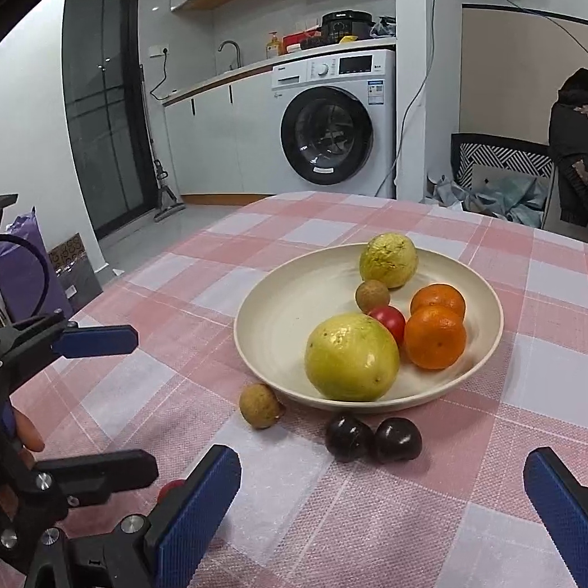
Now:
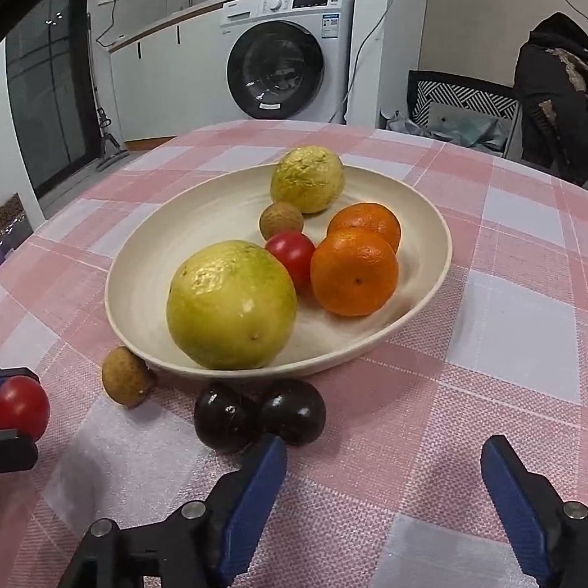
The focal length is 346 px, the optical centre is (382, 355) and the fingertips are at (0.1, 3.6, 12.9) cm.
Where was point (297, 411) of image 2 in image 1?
[403, 431]
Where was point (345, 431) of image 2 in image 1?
[431, 449]
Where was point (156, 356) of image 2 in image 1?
[296, 391]
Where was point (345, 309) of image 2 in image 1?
[428, 364]
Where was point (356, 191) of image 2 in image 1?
[427, 270]
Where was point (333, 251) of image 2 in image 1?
[422, 323]
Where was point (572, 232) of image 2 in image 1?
out of view
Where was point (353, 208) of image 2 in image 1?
[430, 288]
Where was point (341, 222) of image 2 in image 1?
[423, 299]
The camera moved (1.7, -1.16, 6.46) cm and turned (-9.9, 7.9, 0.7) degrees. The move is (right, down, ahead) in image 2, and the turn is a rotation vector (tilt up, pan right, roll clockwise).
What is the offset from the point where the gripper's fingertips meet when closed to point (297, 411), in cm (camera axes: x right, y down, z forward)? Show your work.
Match in image 1: (403, 431)
Lens distortion: small
Corrected for the turn = (403, 431) rotated by (9.9, -7.9, -0.7) degrees = (356, 370)
Disparity in x = 356 - 297 = 59 px
Pixels from centre = 356 - 382 = -26 px
Depth = (focal length * move right - pixels from centre * move ahead) / disparity = (346 * 1.7 - (-26) * 6.46) / 59 = (588.2 - (-167.96)) / 59 = 756.16 / 59 = 12.8 cm
Right of the camera = (x - centre x) * depth / focal length = (297 - 382) * 12.8 / 346 = -3.1 cm
Down from the camera = (y - centre y) * depth / focal length = (411 - 355) * 12.8 / 346 = 2.1 cm
From the fingertips = (right, down, depth) - fingertips = (-3.1, 2.1, 12.8) - (0.1, 3.6, 12.9) = (-3.2, -1.5, -0.1) cm
Between the fingers? maybe
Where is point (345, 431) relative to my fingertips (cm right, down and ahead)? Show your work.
Match in image 1: (431, 449)
Lens distortion: small
Corrected for the turn = (431, 449) rotated by (9.9, -7.9, -0.7) degrees = (383, 386)
Disparity in y = 386 - 431 = -45 px
Pixels from centre = 386 - 355 = 31 px
Depth = (focal length * move down - pixels from centre * move ahead) / disparity = (346 * (-1.16) - 31 * 6.46) / (-45) = (-401.36 - 200.26) / (-45) = -601.62 / (-45) = 13.4 cm
Right of the camera = (x - centre x) * depth / focal length = (345 - 382) * 13.4 / 346 = -1.4 cm
Down from the camera = (y - centre y) * depth / focal length = (431 - 355) * 13.4 / 346 = 2.9 cm
From the fingertips = (right, down, depth) - fingertips = (-1.4, 2.9, 13.4) - (0.1, 3.6, 12.9) = (-1.5, -0.7, 0.5) cm
Between the fingers? maybe
